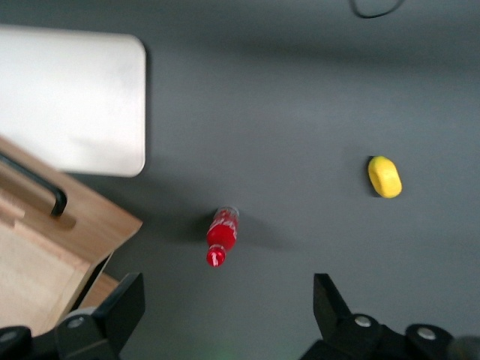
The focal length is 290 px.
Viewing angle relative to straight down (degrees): 13
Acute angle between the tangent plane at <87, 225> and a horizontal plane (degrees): 88
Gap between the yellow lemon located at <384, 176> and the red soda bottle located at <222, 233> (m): 0.270
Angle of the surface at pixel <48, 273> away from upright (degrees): 81
